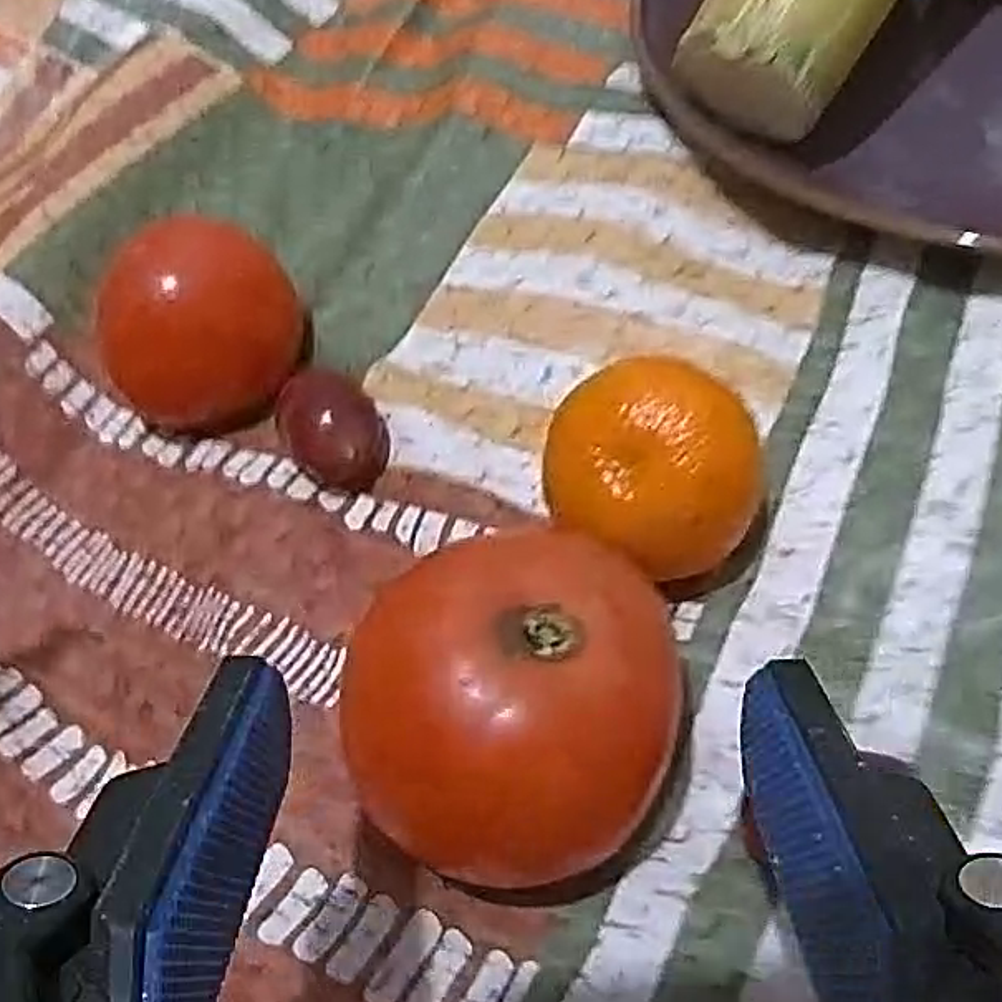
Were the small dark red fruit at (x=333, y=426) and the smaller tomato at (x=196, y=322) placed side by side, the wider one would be the smaller tomato.
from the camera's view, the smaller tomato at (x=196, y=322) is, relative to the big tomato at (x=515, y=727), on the left.
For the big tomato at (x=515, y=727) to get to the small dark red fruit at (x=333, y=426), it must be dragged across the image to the left.
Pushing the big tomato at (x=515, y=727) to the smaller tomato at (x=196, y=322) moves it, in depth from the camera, farther
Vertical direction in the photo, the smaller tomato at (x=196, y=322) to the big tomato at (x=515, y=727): down.
